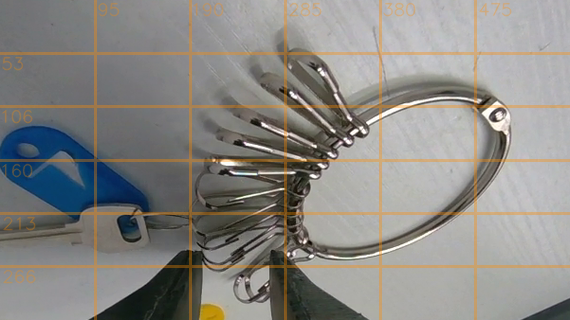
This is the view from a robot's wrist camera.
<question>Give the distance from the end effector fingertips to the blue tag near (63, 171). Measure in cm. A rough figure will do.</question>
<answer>7 cm</answer>
